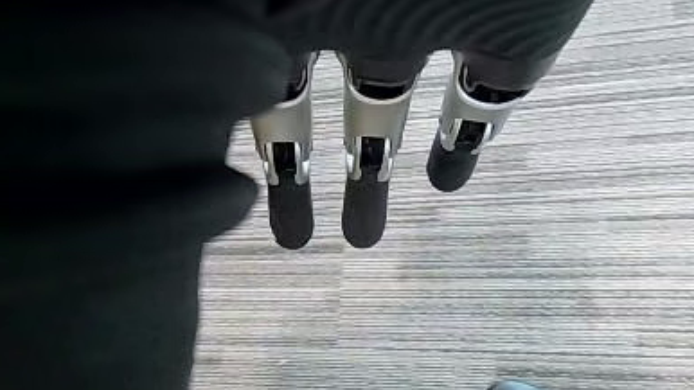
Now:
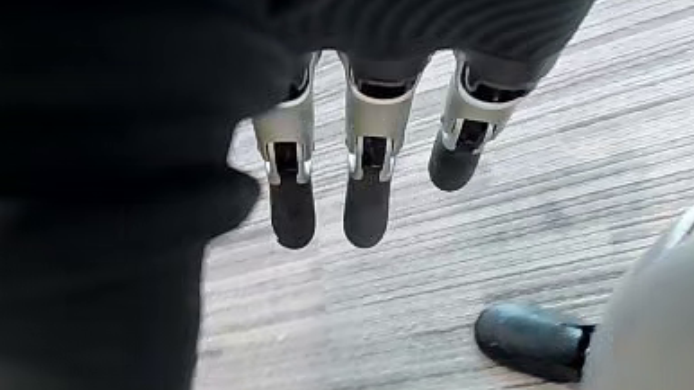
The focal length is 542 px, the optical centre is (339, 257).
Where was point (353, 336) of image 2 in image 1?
[355, 378]
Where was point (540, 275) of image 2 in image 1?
[558, 360]
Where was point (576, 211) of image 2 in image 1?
[607, 304]
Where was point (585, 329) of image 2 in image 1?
out of view
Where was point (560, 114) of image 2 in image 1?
[610, 202]
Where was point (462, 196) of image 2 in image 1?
[495, 262]
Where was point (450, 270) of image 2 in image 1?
[468, 334]
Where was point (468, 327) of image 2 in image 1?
out of view
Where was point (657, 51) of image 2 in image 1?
out of view
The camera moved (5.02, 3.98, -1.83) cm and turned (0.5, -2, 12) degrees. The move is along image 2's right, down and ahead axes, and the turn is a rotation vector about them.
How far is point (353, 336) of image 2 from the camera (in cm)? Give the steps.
Same point in image 1: (355, 378)
Lens distortion: small
With the camera's turn undone = (355, 378) rotated by (-0.5, 2, -12) degrees = (399, 375)
Shift in x = 399 − 353 = 46 px
Pixels from centre = 399 − 339 = 60 px
Depth = (focal length × move right − pixels from centre × move ahead) / shift = (542 × 5.02 − 60 × (-1.83)) / 46 = (2720.84 − (-109.8)) / 46 = 2830.64 / 46 = 61.5 cm
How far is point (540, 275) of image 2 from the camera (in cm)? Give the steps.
Same point in image 1: (558, 360)
Lens distortion: small
With the camera's turn undone = (558, 360) rotated by (-0.5, 2, -12) degrees = (598, 316)
Shift in x = 598 − 540 = 58 px
Pixels from centre = 598 − 339 = 259 px
Depth = (focal length × move right − pixels from centre × move ahead) / shift = (542 × 5.02 − 259 × (-1.83)) / 58 = (2720.84 − (-473.97)) / 58 = 3194.81 / 58 = 55.1 cm
